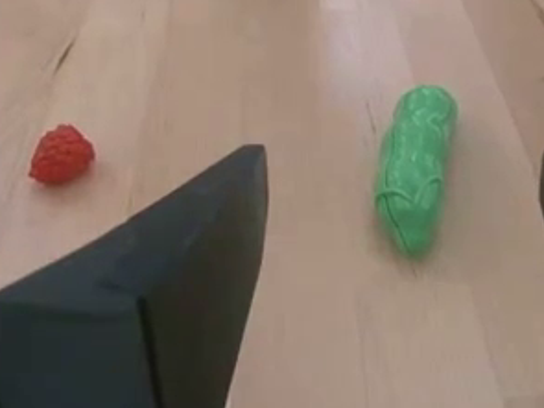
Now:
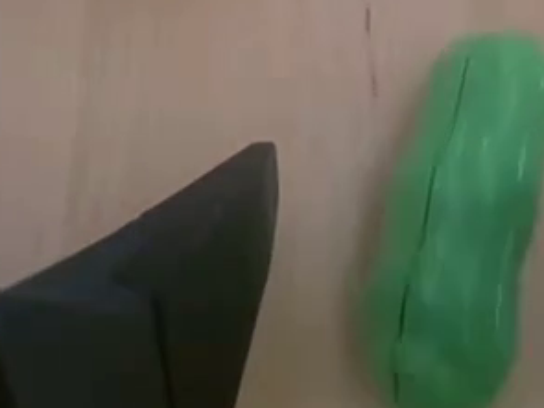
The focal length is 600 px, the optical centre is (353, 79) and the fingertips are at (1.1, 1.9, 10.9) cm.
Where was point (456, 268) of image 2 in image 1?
[407, 165]
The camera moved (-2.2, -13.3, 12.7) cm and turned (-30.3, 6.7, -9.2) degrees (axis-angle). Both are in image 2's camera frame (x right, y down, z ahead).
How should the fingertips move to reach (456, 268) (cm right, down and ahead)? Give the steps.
Same point in image 1: (407, 165)
Lens distortion: small
Corrected for the turn = (407, 165) rotated by (30.3, -6.7, 9.2) degrees = (348, -161)
Parallax in y = -161 - 268 = -429 px
Pixels from centre = -161 - 79 = -240 px
Depth = (focal length * move down - pixels from centre * move ahead) / parallax = (600 * (-13.3) - (-240) * 12.7) / (-429) = (-7980 - (-3048)) / (-429) = -4932 / (-429) = 11.5 cm
Right of the camera = (x - centre x) * depth / focal length = (456 - 353) * 11.5 / 600 = 2.0 cm
Down from the camera = (y - centre y) * depth / focal length = (268 - 79) * 11.5 / 600 = 3.6 cm
From the fingertips = (right, down, depth) - fingertips = (2.0, 3.6, 11.5) - (1.1, 1.9, 10.9) = (0.9, 1.7, 0.6) cm
Would the fingertips close on that exact spot? no
